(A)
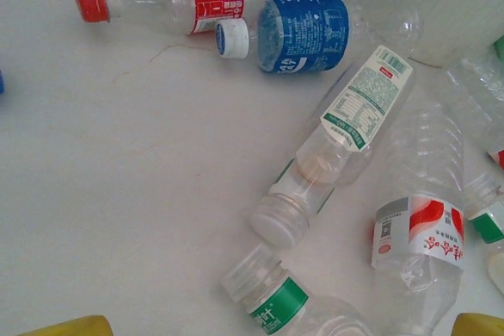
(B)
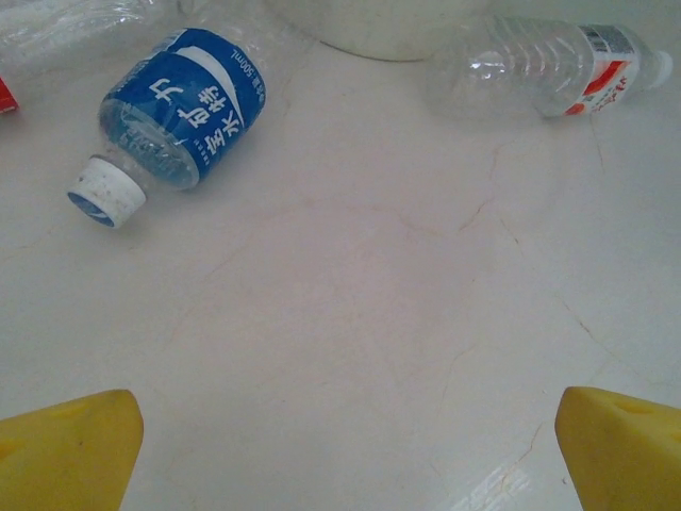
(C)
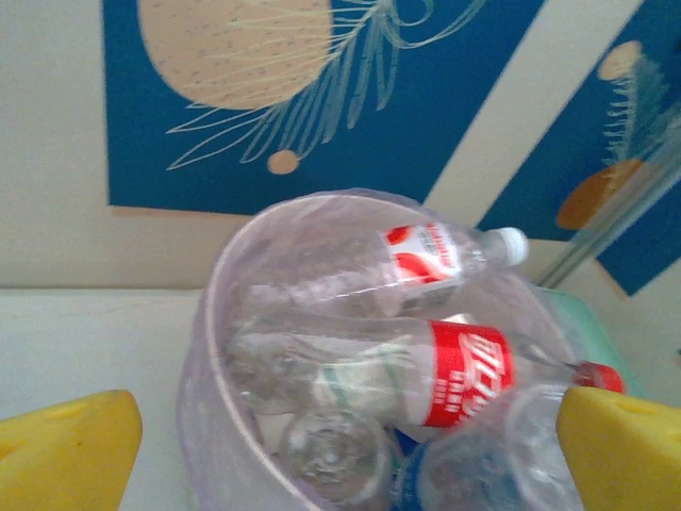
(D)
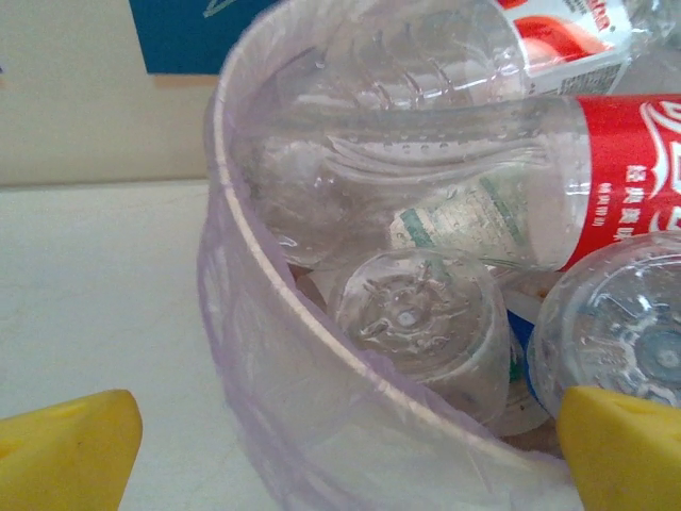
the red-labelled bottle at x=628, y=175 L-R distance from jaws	Right 8 cm.
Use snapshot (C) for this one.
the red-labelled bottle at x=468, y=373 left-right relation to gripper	Right.
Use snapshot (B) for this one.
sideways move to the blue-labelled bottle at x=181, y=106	Left 8 cm.
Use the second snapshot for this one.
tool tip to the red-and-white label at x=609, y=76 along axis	28 cm.
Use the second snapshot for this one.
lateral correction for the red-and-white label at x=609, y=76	Right.
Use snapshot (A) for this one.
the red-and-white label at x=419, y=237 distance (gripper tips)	18 cm.
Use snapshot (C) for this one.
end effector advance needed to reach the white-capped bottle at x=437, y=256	20 cm.
